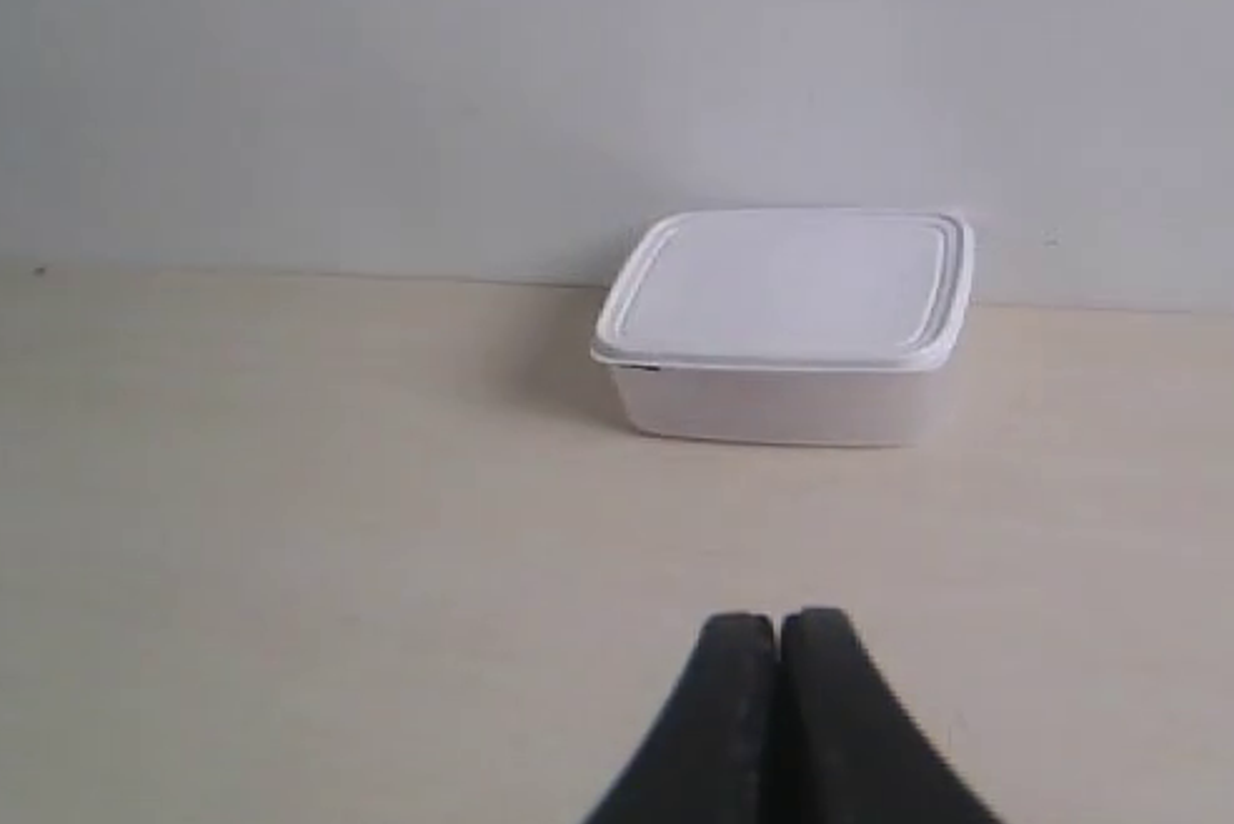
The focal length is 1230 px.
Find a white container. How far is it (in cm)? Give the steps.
Position in the image: (792, 324)
Opposite edges: (597, 320), (960, 331)
Size in pixels = √((960 - 597)² + (331 - 320)²) = 363 px
Real size ≈ 19.4 cm
Distance from the camera = focal length · real size / size in pixels = 1230 · 19.4 / 363 = 65.7 cm
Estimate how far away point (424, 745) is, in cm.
53.7
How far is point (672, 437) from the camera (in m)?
0.669
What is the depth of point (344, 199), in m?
0.815
